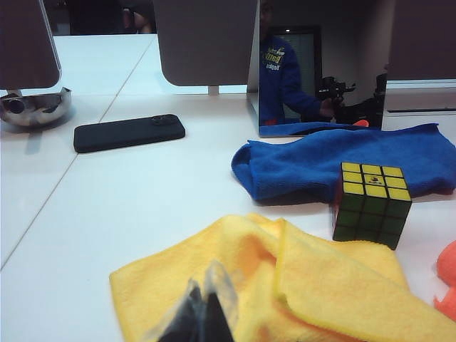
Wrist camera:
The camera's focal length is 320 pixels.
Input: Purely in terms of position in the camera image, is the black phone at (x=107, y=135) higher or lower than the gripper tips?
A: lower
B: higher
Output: B: higher
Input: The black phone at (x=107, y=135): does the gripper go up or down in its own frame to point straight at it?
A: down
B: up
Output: A: down
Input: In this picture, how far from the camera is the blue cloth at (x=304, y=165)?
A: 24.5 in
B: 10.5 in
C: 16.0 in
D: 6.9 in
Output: C: 16.0 in
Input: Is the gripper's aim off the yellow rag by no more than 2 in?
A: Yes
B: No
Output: B: No
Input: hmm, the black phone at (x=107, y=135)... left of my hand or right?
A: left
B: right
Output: A: left
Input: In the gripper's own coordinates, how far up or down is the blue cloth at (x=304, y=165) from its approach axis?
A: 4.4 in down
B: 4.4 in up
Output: A: 4.4 in down
